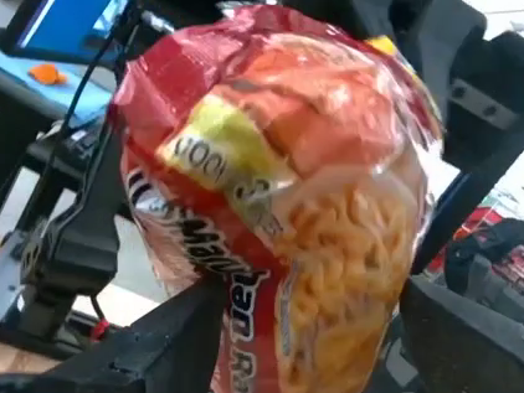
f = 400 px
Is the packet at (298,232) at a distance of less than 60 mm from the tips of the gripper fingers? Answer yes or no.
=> Yes
